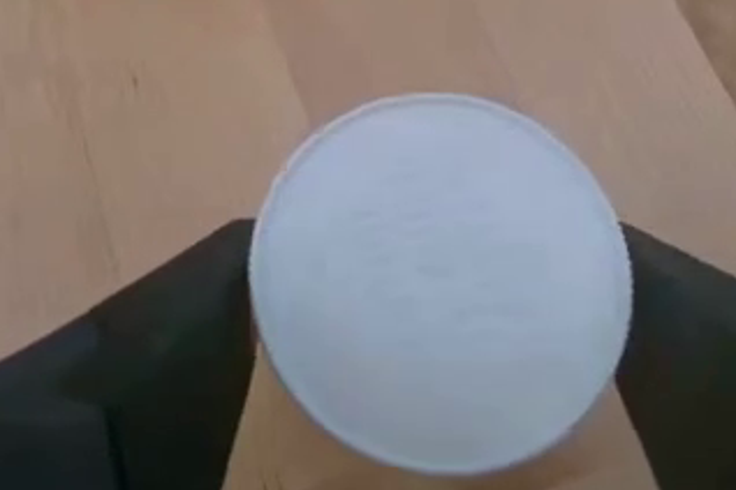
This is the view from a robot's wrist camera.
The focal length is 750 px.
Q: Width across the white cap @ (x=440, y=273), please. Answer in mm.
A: Around 49 mm across.
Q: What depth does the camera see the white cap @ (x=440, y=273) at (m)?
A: It's about 0.097 m away.
